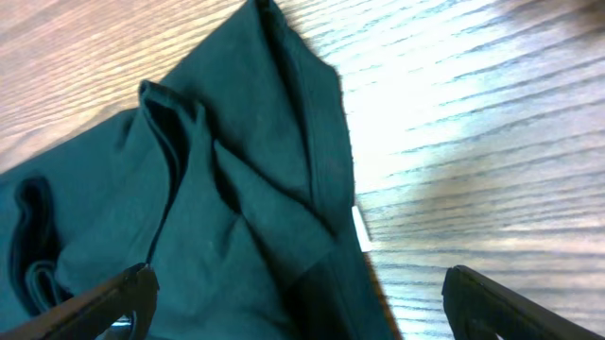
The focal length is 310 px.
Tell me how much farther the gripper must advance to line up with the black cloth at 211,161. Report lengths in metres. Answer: The axial distance from the jaws to the black cloth at 211,161 is 0.104 m.
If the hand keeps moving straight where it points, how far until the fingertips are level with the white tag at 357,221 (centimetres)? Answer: The axial distance from the jaws to the white tag at 357,221 is 7.4 cm.
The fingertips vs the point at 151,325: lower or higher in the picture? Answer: The fingertips are higher in the picture.
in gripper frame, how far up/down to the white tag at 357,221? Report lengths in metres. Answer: The TCP, moving up or down in the gripper's own frame to center on the white tag at 357,221, needs to go 0.028 m down.
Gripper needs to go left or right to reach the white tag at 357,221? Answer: For alignment with the white tag at 357,221, the direction of travel is right.
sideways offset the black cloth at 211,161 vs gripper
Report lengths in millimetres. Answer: To line the gripper up with the black cloth at 211,161, it needs to move 56 mm left.
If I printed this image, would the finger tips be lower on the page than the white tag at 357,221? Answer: Yes.
